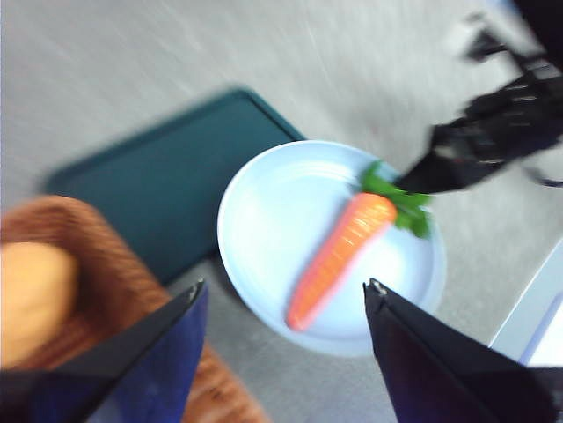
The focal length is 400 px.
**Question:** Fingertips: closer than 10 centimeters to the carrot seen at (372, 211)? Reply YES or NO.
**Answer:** NO.

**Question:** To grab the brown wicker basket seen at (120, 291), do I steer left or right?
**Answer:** Left, I think.

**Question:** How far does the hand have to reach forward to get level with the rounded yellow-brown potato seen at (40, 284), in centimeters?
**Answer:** I'd say 12.8 centimeters.

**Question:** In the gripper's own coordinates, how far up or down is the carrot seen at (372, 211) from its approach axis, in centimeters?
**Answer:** The up/down move of the end effector in its own frame that lines it up with the carrot seen at (372, 211) is 6.1 centimeters down.

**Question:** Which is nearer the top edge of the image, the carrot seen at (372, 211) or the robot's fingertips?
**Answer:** The carrot seen at (372, 211) is nearer the top of the image than the robot's fingertips.

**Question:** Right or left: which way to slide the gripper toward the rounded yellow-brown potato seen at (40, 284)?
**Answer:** I'm going with left.

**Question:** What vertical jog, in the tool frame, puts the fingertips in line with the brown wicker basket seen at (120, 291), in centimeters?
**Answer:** The TCP, moving up or down in the gripper's own frame to center on the brown wicker basket seen at (120, 291), needs to go 9.2 centimeters down.

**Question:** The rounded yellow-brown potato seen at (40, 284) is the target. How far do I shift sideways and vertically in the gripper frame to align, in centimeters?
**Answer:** Move the gripper 17.2 centimeters left and 7.3 centimeters down.

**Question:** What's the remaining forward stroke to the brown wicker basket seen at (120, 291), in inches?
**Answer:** Close to 6.0 inches.

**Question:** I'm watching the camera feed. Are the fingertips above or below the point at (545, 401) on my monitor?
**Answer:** In the camera image, the fingertips are above the point at (545, 401).

